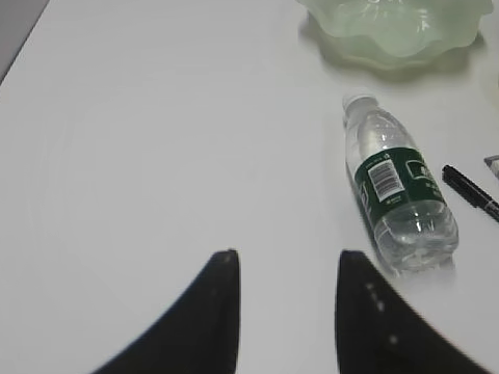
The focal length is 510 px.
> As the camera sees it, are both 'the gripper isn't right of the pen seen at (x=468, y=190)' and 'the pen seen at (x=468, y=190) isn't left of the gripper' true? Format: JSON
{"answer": "yes"}
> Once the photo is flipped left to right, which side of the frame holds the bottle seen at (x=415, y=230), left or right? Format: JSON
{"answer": "left"}
